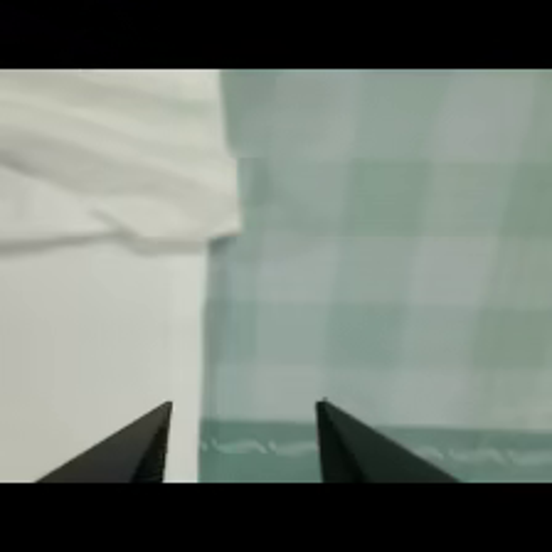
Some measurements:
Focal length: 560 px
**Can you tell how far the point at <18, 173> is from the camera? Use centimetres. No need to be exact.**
30 cm

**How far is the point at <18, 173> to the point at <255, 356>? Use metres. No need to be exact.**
0.16 m

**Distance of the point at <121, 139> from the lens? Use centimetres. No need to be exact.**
29 cm

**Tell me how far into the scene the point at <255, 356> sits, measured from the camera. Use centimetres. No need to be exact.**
33 cm

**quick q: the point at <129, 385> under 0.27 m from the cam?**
No

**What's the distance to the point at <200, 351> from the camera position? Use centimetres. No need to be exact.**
33 cm

